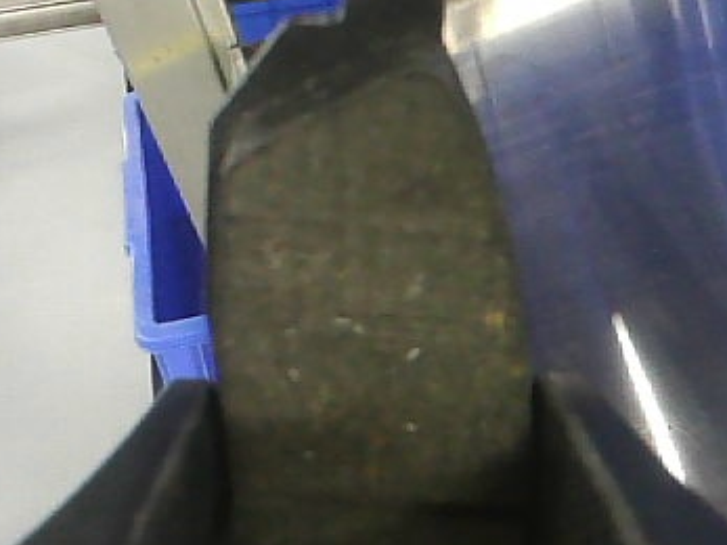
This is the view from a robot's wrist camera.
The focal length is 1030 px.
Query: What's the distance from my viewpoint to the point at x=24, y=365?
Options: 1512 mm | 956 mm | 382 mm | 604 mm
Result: 1512 mm
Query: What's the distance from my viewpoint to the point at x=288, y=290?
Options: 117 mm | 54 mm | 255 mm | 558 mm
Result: 117 mm
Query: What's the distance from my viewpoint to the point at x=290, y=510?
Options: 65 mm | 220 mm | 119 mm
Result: 119 mm
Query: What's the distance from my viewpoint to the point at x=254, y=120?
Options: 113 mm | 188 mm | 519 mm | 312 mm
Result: 113 mm
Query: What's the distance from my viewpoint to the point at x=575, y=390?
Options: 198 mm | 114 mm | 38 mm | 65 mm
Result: 114 mm
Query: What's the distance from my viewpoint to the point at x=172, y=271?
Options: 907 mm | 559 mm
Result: 907 mm
